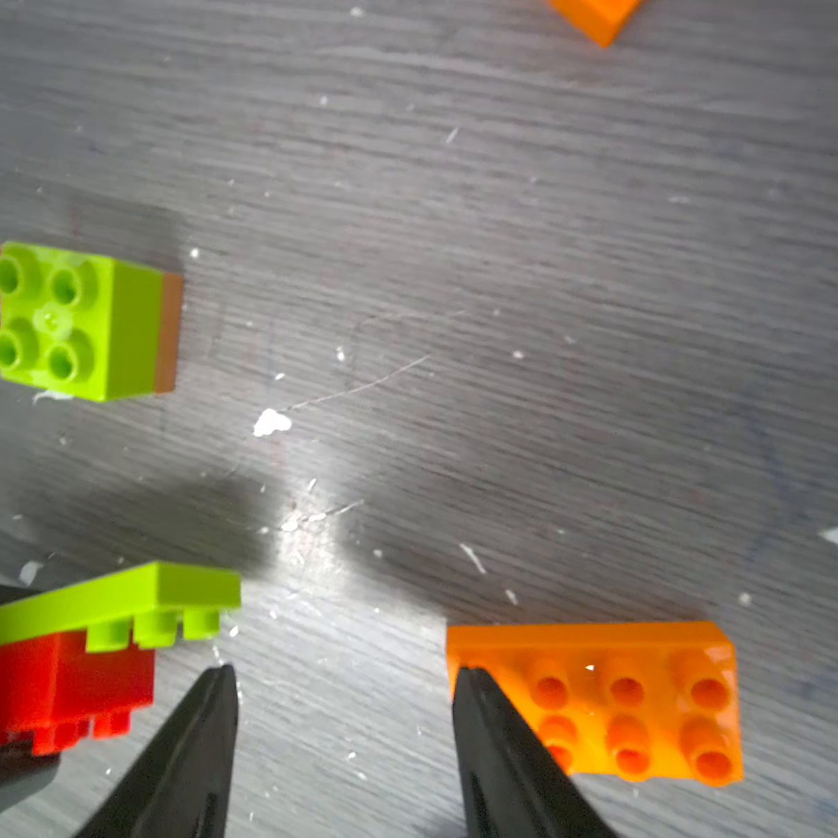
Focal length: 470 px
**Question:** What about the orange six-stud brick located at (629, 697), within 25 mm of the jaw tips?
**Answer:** No.

